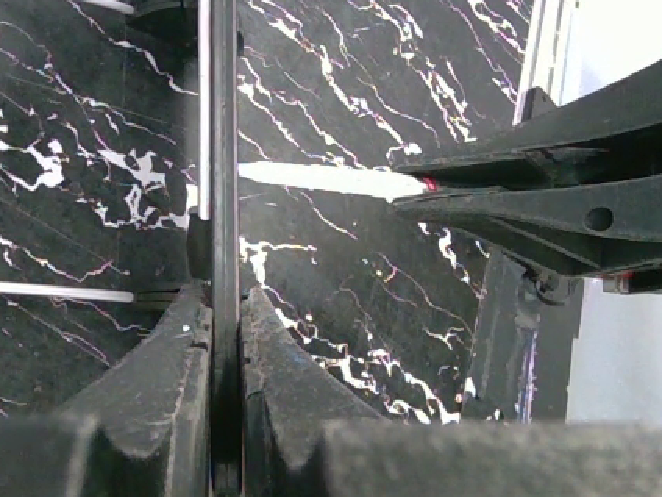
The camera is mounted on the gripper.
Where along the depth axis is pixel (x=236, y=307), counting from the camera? About 12.0 cm.
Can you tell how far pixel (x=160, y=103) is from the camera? Looks like 35.7 cm.
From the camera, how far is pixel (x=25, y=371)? 27.5 cm from the camera.
